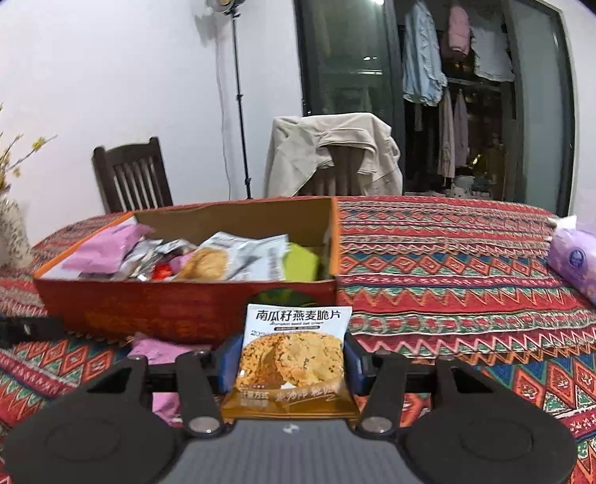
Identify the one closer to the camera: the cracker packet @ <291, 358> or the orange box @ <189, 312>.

That's the cracker packet.

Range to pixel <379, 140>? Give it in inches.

43.1 in, roughly.

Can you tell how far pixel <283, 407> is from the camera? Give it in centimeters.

The depth is 10.2 cm.

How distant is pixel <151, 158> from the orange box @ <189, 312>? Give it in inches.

approx 45.9 in

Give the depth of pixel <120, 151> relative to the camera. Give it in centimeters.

The depth is 91.1 cm.

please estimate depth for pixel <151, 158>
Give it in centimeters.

That's 113.4 cm.

